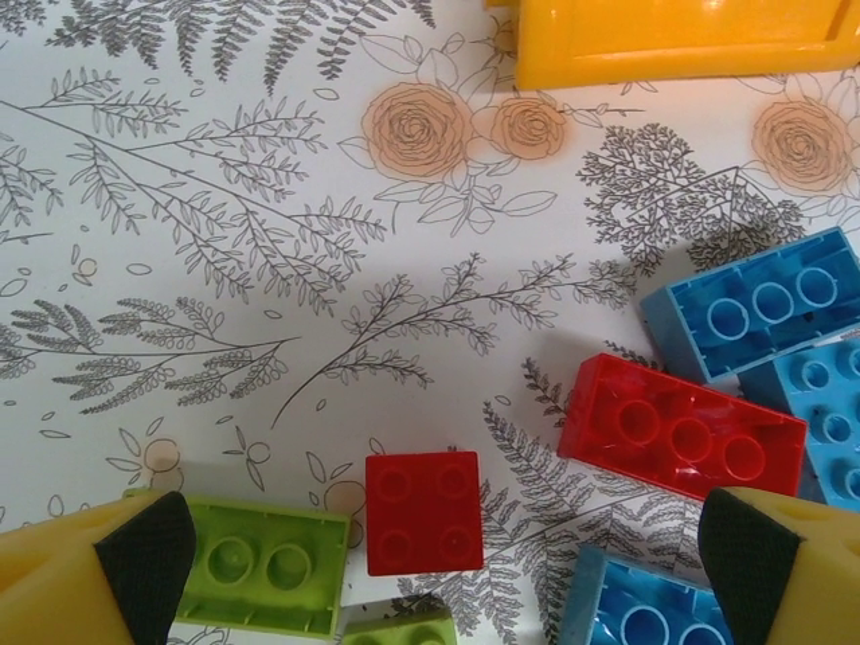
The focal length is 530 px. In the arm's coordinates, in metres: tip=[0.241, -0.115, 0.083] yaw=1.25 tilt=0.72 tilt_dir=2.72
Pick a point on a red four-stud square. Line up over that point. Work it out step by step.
Red four-stud square: at (423, 511)
Going straight down, the gripper lands at: (428, 497)
Gap right in the image: about -0.002 m
Gap up in the image: about -0.004 m
Image right, in the arm's axes = (cos(yaw), sin(yaw)) = (cos(1.25), sin(1.25)) = (0.315, 0.949)
Image up, in the arm's axes = (-sin(yaw), cos(yaw)) = (-0.949, 0.315)
Move = gap right * image right + gap up * image up = -0.002 * (0.315, 0.949) + (-0.004) * (-0.949, 0.315) = (0.003, -0.003) m
Goal = tip + move = (0.241, -0.115) + (0.003, -0.003) = (0.244, -0.118) m
Length of the move = sqrt(0.003^2 + (-0.003)^2) = 0.004 m
Lined up before the move (within 0.02 m)? 0.004 < 0.02, so yes
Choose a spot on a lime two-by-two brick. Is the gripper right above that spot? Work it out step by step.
Lime two-by-two brick: at (262, 582)
Going straight down, the gripper lands at: (428, 497)
Gap right in the image: about -0.046 m
Gap up in the image: about -0.023 m
Image right, in the arm's axes = (cos(yaw), sin(yaw)) = (cos(1.25), sin(1.25)) = (0.315, 0.949)
Image up, in the arm's axes = (-sin(yaw), cos(yaw)) = (-0.949, 0.315)
Move = gap right * image right + gap up * image up = -0.046 * (0.315, 0.949) + (-0.023) * (-0.949, 0.315) = (0.007, -0.051) m
Goal = tip + move = (0.241, -0.115) + (0.007, -0.051) = (0.248, -0.166) m
Length of the move = sqrt(0.007^2 + (-0.051)^2) = 0.051 m
Lined up (within 0.02 m)? 0.051 >= 0.02, so no
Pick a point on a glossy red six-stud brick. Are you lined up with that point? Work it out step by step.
Glossy red six-stud brick: at (679, 433)
Going straight down, the gripper lands at: (428, 497)
Gap right in the image: about 0.072 m
Gap up in the image: about 0.017 m
Image right, in the arm's axes = (cos(yaw), sin(yaw)) = (cos(1.25), sin(1.25)) = (0.315, 0.949)
Image up, in the arm's axes = (-sin(yaw), cos(yaw)) = (-0.949, 0.315)
Move = gap right * image right + gap up * image up = 0.072 * (0.315, 0.949) + 0.017 * (-0.949, 0.315) = (0.007, 0.074) m
Goal = tip + move = (0.241, -0.115) + (0.007, 0.074) = (0.248, -0.041) m
Length of the move = sqrt(0.007^2 + 0.074^2) = 0.074 m
Lined up (within 0.02 m)? 0.074 >= 0.02, so no
